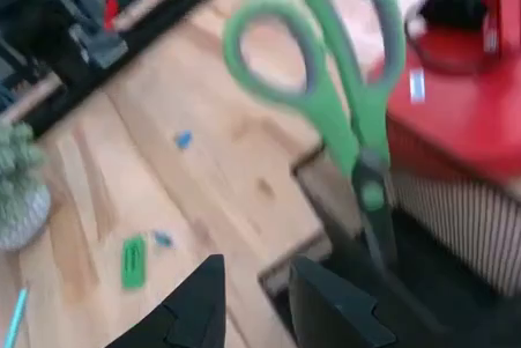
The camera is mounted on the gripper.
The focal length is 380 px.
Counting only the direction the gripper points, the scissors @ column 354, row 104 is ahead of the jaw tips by 3.2 in.
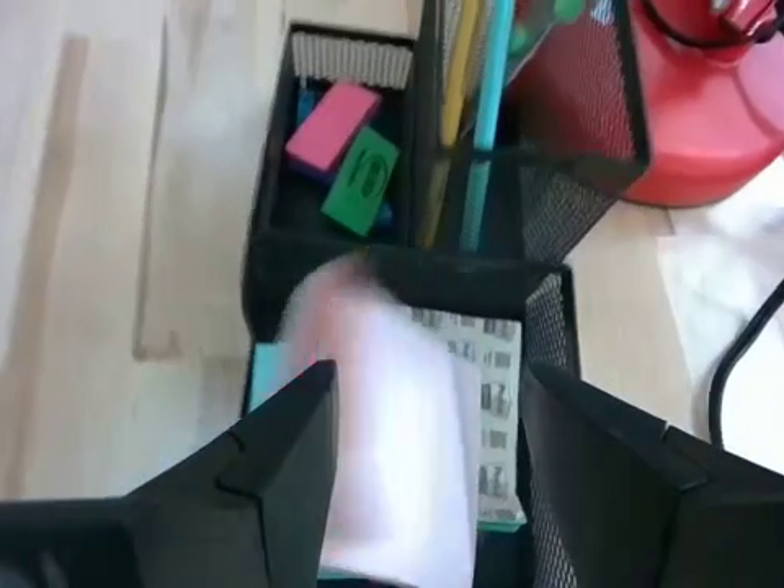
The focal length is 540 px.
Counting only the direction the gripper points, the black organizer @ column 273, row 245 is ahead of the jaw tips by 2.5 in.
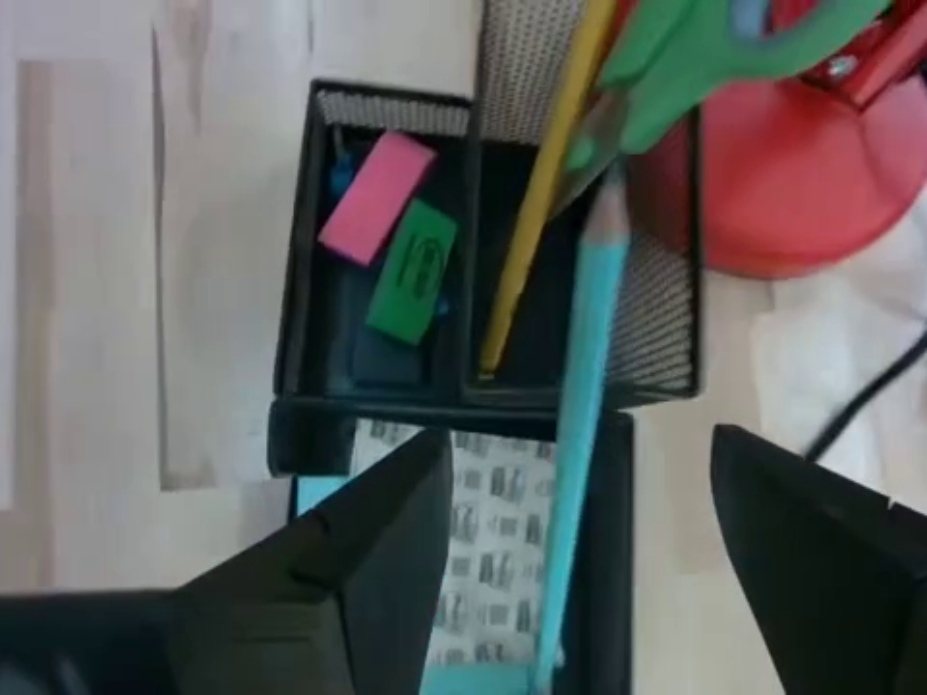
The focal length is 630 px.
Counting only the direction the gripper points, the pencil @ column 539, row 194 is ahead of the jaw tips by 3.3 in.
